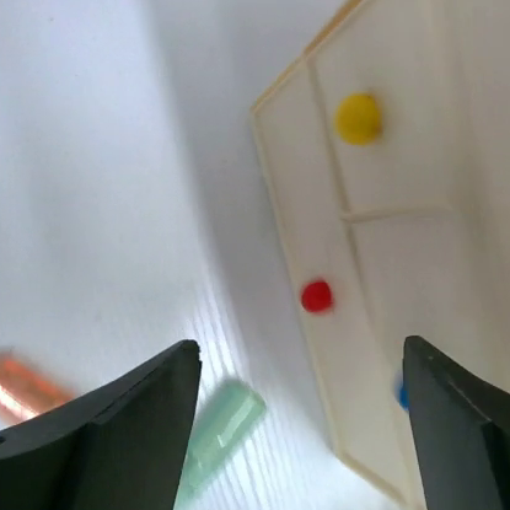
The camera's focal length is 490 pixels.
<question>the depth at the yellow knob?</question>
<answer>Around 179 mm.</answer>
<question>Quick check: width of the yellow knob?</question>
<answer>Around 18 mm.</answer>
